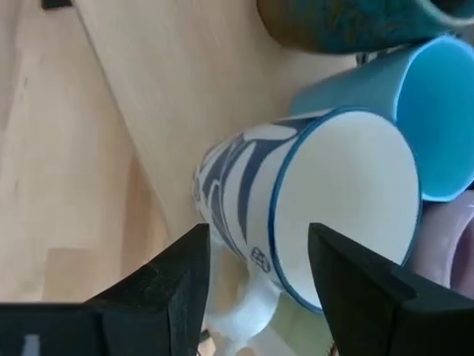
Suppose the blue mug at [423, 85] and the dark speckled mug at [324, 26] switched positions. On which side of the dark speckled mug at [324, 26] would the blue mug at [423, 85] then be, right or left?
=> Left
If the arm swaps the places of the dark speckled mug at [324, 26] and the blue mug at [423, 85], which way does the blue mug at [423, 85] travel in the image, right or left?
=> Left
